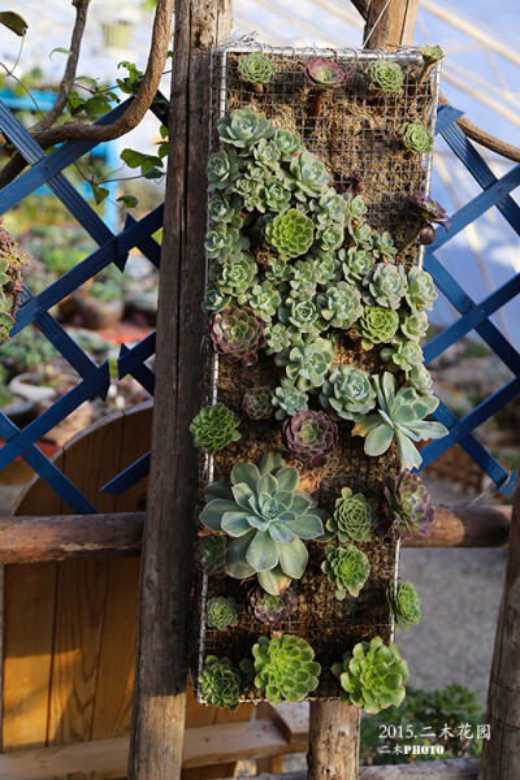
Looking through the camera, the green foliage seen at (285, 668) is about 5.1 feet away.
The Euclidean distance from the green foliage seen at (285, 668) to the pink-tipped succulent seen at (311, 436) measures 1.1 feet.
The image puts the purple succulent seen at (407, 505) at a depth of 5.0 feet.
